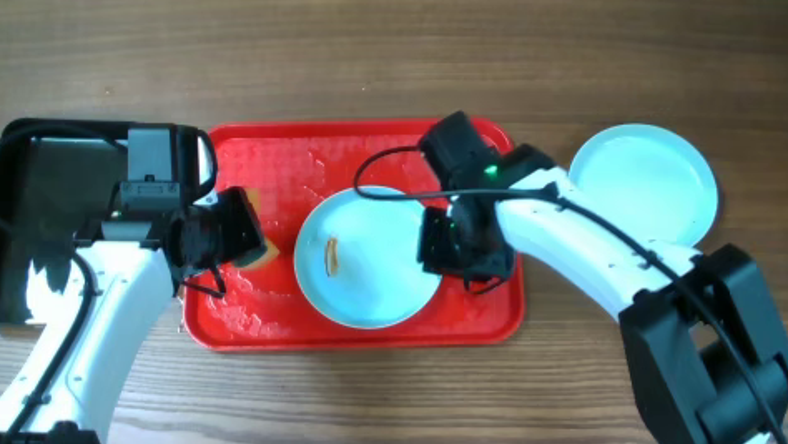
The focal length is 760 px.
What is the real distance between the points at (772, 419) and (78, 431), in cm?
43.8
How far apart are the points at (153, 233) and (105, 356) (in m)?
0.120
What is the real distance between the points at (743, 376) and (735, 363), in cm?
1.0
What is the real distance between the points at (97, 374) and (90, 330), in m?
0.036
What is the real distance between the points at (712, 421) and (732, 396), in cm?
2.1
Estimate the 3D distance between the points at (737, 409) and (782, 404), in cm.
3.8
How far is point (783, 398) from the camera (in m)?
0.497
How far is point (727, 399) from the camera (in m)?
0.487
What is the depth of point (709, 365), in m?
0.502
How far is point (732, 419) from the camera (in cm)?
48.7
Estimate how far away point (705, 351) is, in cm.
51.6
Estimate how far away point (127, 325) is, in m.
0.520
